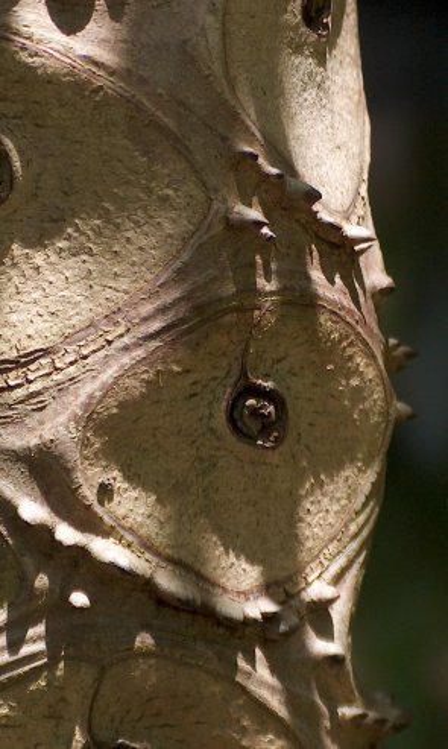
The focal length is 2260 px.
How wide must the gripper open to fit around the circular knot at [258, 415]? A rough figure will do.
1 centimetre.
